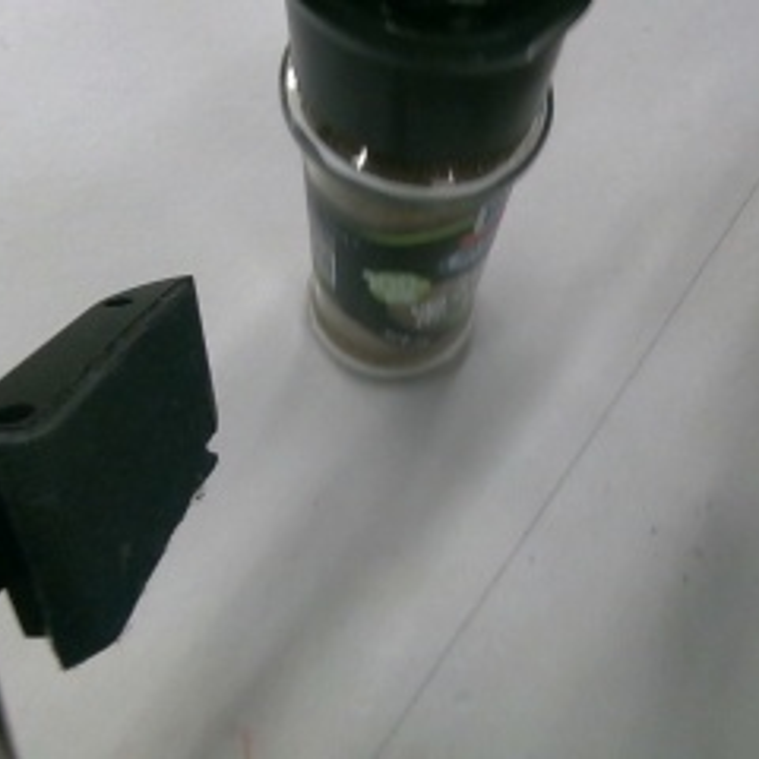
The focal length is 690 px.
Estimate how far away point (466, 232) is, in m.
0.118
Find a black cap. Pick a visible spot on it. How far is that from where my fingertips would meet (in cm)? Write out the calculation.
Where the fingertips would meet: pixel (498, 350), depth ≈ 10.8 cm
Black cap: pixel (425, 71), depth ≈ 8.3 cm
Forward = object depth − fingertip depth = 8.3 − 10.8 = -2.5 cm
Right of the fingertips ≈ -1.0 cm
Down from the fingertips ≈ -3.3 cm
Distance = √(forward² + right² + down²) = √((-2.5)² + (-1.0)² + (-3.3)²) = 4.3 cm
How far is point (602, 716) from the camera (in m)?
0.148
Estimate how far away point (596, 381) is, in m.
0.178
